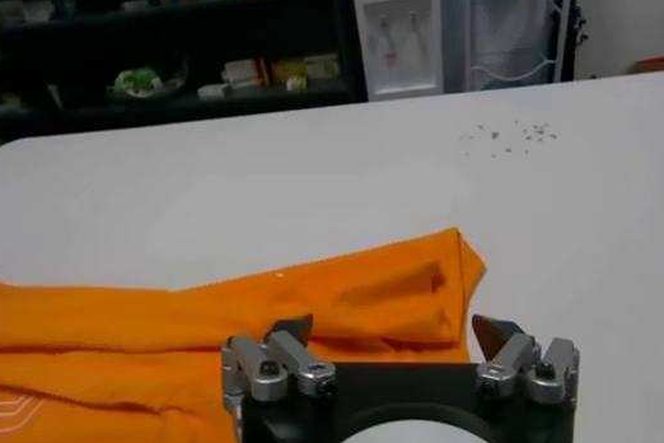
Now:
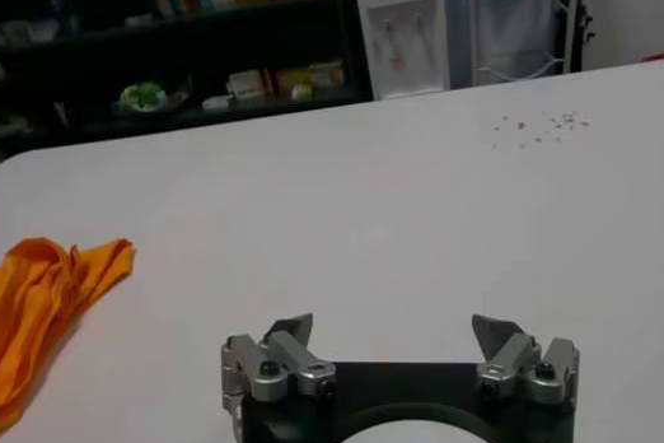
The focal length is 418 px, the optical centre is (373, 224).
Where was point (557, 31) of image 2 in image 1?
[551, 31]
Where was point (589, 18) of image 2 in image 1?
[583, 21]
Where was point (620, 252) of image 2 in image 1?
[565, 262]
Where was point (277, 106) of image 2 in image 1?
[272, 96]
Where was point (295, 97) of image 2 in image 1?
[290, 88]
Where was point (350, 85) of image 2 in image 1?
[345, 77]
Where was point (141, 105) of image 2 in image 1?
[136, 90]
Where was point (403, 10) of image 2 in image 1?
[399, 7]
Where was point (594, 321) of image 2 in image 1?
[534, 324]
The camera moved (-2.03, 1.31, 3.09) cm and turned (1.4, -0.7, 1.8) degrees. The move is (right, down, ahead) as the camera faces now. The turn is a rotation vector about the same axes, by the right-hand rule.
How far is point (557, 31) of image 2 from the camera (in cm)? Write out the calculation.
In image 1: (551, 31)
Lens distortion: small
Without the rotation = (551, 31) rotated by (-1.4, 0.7, -1.8) degrees = (549, 37)
Disparity in x = 549 - 557 = -8 px, too small to triangulate
Depth by eye ≈ 172.0 cm
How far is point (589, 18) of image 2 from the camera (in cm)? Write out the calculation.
In image 1: (583, 21)
Lens distortion: small
Without the rotation = (583, 21) rotated by (-1.4, 0.7, -1.8) degrees = (581, 26)
Disparity in x = 581 - 589 = -8 px, too small to triangulate
Depth by eye ≈ 166.1 cm
